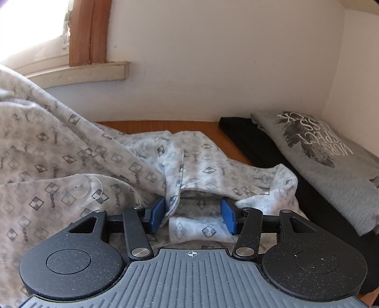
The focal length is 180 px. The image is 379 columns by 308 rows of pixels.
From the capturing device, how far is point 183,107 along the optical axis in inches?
12.81

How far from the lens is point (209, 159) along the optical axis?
157mm

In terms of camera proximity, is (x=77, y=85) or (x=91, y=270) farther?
(x=77, y=85)

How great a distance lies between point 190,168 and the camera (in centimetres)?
14.5

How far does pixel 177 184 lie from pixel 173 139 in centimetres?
6.2

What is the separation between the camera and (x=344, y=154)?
258 mm

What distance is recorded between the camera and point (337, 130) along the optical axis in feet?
1.269

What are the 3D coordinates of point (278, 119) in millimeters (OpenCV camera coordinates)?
(172, -80, 326)

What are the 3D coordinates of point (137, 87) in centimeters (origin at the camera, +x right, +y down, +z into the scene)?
(-10.0, -12.4, 28.1)

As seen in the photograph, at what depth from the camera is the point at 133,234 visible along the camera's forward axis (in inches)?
2.64

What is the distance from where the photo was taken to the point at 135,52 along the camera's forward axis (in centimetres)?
24.5

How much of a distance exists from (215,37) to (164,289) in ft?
1.117

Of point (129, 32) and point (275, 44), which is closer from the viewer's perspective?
point (129, 32)

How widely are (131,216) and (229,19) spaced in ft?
1.113

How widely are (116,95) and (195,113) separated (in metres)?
0.154

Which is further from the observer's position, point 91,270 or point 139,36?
point 139,36

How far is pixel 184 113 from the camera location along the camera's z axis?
33.3 cm
